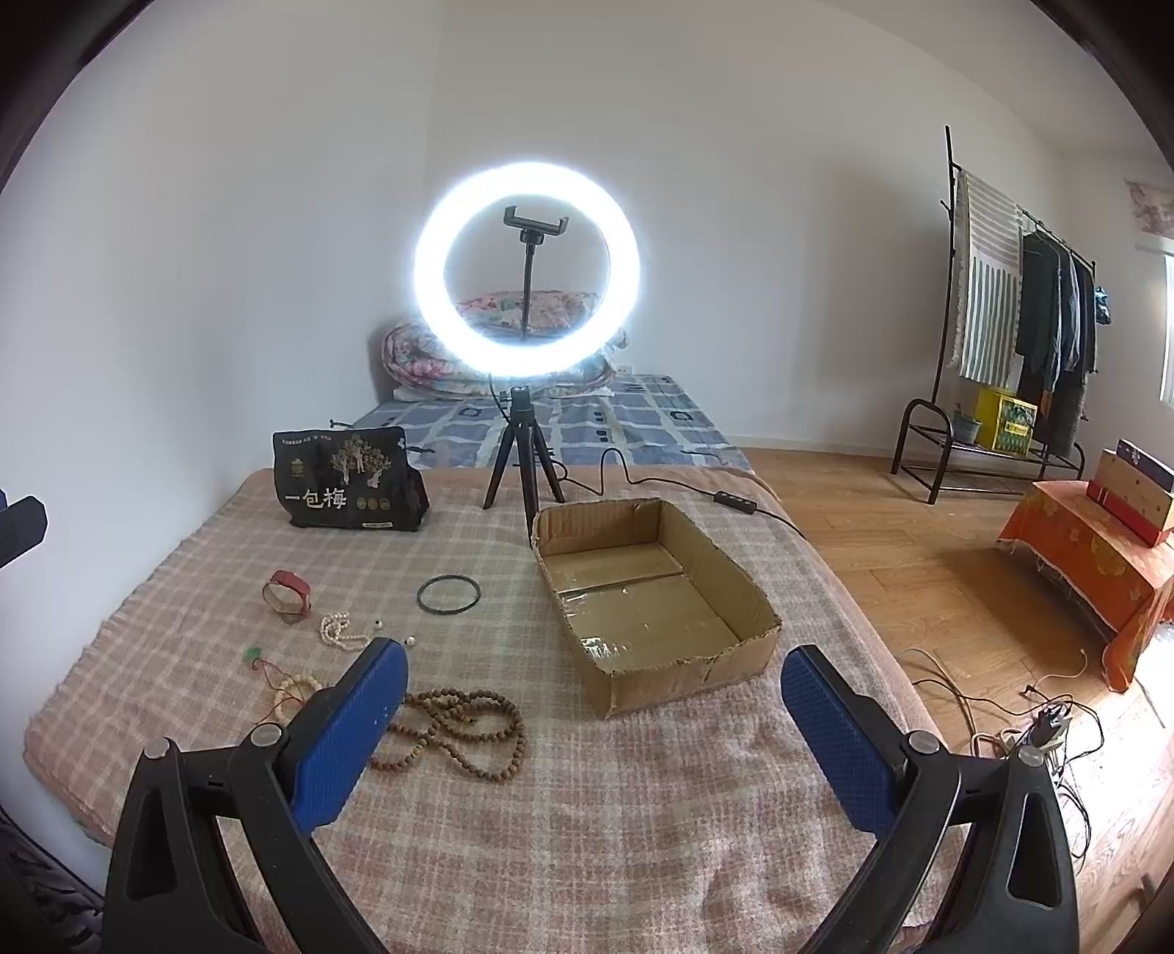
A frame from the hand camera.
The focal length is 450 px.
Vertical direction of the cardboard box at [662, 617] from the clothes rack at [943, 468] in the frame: down
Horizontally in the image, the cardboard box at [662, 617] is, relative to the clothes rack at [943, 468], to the left.
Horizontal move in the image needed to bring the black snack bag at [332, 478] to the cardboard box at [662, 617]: right.
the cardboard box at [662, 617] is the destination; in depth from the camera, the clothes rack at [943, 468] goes closer
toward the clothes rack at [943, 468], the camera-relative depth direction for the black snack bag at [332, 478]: farther
